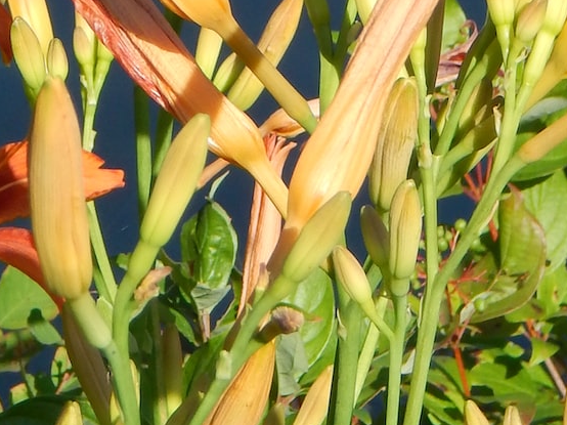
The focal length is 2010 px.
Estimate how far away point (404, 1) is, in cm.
57.3
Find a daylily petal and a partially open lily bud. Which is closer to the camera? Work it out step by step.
Daylily petal: pixel (138, 27), depth ≈ 61.1 cm
Partially open lily bud: pixel (58, 195), depth ≈ 54.5 cm
Compare the depths: 54.5 < 61.1
Closer to the camera: partially open lily bud
